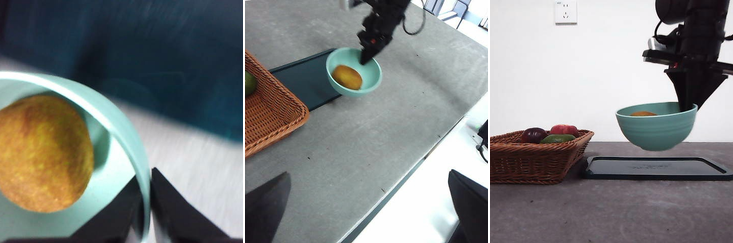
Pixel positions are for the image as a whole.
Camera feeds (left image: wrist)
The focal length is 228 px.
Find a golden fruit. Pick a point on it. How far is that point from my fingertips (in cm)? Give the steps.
Where the fingertips would meet: pixel (149, 175), depth ~ 12.3 cm
Golden fruit: pixel (37, 152), depth ~ 10.4 cm
Forward = object depth - fingertip depth = 10.4 - 12.3 = -1.9 cm
Right of the fingertips ~ -5.1 cm
Down from the fingertips ~ -1.5 cm
Total distance = sqrt(forward**2 + right**2 + down**2) = sqrt((-1.9)**2 + (-5.1)**2 + (-1.5)**2) = 5.6 cm
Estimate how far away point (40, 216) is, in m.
0.14
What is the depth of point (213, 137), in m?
0.21
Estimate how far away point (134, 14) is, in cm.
19.5
